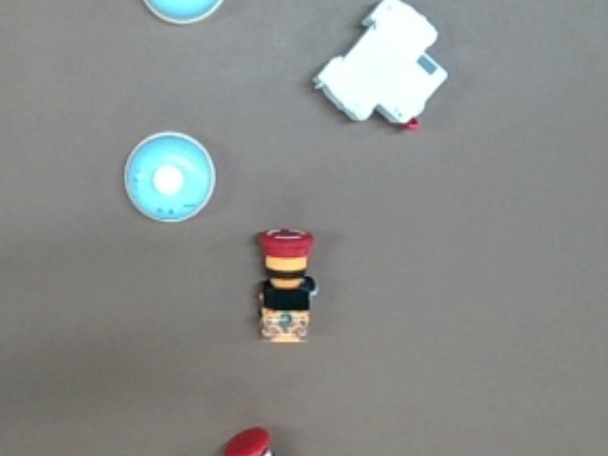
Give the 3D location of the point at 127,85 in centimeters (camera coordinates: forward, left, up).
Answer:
(57.2, 12.6, 10.2)

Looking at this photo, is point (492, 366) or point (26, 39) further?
point (492, 366)

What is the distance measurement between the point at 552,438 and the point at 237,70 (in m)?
0.360

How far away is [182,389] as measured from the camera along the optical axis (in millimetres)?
603

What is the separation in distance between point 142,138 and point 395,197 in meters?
0.187

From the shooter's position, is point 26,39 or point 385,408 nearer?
point 26,39

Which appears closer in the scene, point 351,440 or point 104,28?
point 104,28

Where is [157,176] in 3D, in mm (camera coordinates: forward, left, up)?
(555, 101, 36)

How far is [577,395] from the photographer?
636 millimetres

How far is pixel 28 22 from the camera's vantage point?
55.9cm

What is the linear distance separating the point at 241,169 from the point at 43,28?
0.173m

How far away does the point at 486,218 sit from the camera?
0.612 metres

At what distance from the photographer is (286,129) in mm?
588

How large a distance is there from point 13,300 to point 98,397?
0.316 feet

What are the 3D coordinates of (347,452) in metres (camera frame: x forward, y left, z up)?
(0.623, -0.031, -0.169)

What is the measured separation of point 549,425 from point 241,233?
0.896 feet

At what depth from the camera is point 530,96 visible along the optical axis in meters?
0.604

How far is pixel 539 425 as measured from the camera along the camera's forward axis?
2.087 ft

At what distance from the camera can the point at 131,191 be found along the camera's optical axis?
564mm

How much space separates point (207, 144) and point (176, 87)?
4.6 centimetres

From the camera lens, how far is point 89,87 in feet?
1.867
